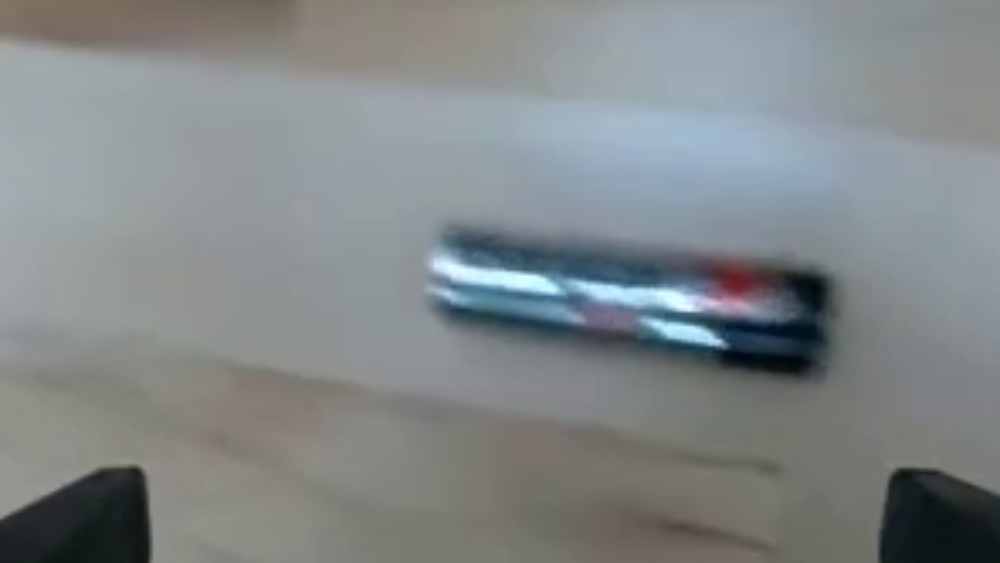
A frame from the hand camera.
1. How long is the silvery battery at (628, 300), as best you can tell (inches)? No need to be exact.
Around 2 in long.
